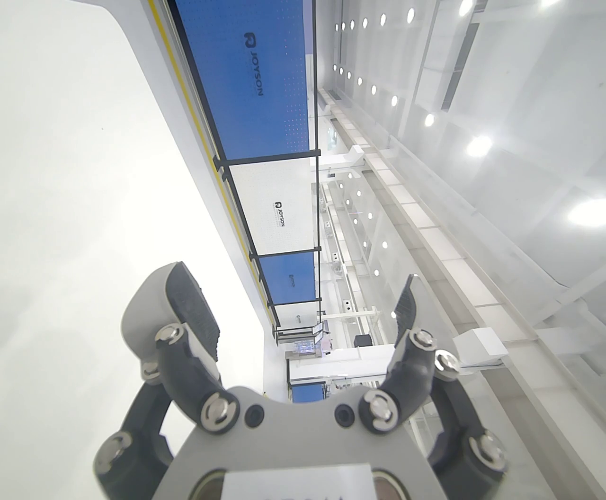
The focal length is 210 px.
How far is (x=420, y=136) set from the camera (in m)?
4.237

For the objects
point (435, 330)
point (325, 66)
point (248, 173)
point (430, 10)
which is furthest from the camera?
point (325, 66)

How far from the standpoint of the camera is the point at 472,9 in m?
2.986

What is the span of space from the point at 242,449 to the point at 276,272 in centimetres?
265.1

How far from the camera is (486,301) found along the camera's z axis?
3.258 m

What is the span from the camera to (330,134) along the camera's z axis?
6.357 metres

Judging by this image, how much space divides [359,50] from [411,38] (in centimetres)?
218.1

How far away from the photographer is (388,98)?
488.4 centimetres

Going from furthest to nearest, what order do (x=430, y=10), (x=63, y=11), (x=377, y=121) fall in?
(x=377, y=121) → (x=430, y=10) → (x=63, y=11)

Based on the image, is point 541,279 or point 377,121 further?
point 377,121

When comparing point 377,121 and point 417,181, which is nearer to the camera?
point 417,181

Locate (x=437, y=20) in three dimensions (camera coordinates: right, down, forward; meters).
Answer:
(2.346, -3.878, 3.491)

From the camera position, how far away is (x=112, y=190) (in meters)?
0.219

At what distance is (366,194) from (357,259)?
5.840ft

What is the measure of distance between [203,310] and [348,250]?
6019 mm

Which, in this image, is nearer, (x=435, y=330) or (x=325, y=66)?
(x=435, y=330)

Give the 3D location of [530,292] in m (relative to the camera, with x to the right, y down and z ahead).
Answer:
(3.244, 0.534, 2.906)

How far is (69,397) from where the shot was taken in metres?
0.172

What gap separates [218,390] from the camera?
0.069 meters

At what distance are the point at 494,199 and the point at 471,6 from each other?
2749 millimetres

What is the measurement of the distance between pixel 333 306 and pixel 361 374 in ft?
5.786

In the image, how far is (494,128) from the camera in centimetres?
299.9

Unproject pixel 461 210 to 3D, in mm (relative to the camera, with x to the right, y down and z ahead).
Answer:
(2896, -763, 3689)
